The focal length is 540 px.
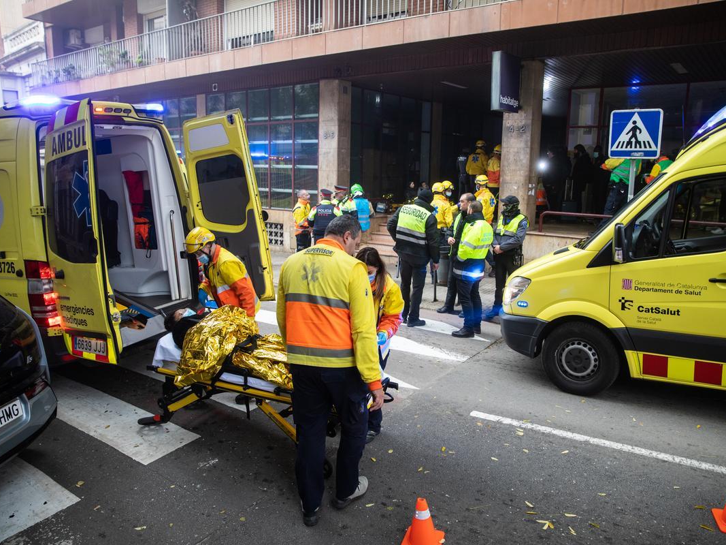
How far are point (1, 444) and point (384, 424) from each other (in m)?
2.77

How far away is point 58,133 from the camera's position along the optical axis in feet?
15.8

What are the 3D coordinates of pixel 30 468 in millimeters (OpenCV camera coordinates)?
(-2432, 1430, 3991)

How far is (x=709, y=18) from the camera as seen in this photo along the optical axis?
9684 millimetres

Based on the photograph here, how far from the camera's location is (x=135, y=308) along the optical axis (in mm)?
5804

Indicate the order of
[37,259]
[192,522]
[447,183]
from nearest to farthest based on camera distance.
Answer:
1. [192,522]
2. [37,259]
3. [447,183]

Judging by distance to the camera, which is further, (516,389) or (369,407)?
(516,389)

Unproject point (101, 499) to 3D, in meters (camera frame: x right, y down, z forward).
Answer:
(-1.72, 1.49, 3.59)

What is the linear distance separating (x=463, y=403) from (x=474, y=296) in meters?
2.73

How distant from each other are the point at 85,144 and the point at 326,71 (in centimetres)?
1101

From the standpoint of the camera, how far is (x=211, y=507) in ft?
11.5

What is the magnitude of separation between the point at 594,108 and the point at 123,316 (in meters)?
12.6

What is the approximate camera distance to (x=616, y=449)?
4257mm

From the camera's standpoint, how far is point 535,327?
545 cm

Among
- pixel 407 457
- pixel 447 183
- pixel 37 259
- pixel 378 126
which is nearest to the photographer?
pixel 407 457

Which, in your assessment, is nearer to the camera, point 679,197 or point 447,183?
point 679,197

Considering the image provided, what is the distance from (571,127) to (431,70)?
393cm

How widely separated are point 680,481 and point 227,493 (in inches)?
123

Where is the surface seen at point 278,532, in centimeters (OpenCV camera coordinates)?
(-51, 155, 326)

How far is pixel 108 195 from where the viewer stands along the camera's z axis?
7.05 m

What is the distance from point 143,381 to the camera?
5666mm

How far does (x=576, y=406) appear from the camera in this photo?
5.09 meters

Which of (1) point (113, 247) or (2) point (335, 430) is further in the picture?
(1) point (113, 247)
